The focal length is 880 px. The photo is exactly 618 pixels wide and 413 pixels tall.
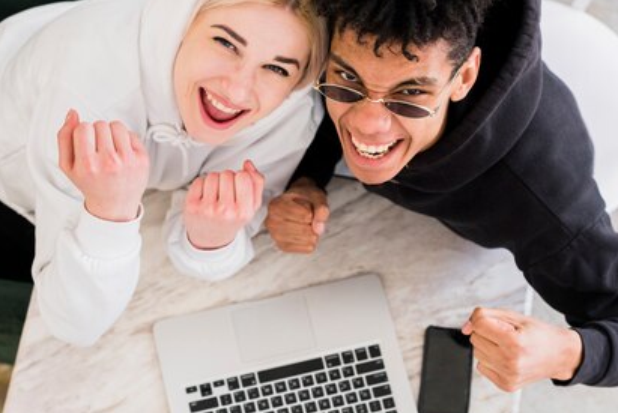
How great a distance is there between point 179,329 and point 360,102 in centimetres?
49

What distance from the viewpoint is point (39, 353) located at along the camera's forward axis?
1.38 meters

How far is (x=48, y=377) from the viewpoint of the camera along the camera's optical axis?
138cm

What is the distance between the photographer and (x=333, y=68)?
3.81 feet

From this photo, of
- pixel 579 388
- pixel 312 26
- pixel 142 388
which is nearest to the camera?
pixel 312 26

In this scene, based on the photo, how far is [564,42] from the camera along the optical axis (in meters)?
1.81

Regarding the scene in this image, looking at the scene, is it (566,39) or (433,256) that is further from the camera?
(566,39)

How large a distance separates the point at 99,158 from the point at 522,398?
1435 mm

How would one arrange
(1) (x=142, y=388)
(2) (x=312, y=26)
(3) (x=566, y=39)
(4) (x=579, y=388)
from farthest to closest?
(4) (x=579, y=388), (3) (x=566, y=39), (1) (x=142, y=388), (2) (x=312, y=26)

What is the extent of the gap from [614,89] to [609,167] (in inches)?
6.5

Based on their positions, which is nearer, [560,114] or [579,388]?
[560,114]

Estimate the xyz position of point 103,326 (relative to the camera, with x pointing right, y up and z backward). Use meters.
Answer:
(-0.32, -0.19, -1.35)

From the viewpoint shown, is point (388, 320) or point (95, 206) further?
point (388, 320)

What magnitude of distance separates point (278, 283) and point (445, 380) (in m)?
0.31

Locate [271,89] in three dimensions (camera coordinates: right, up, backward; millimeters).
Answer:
(-52, 161, -1214)

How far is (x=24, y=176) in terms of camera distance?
1459mm

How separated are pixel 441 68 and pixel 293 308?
518 millimetres

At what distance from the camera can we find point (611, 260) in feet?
4.34

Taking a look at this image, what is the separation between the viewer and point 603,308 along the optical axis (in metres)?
1.36

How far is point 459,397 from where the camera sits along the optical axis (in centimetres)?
139

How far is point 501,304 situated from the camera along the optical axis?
1.45m

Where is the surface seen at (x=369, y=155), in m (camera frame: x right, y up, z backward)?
(0.09, 0.07, -1.27)

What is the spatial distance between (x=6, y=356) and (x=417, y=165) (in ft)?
3.06
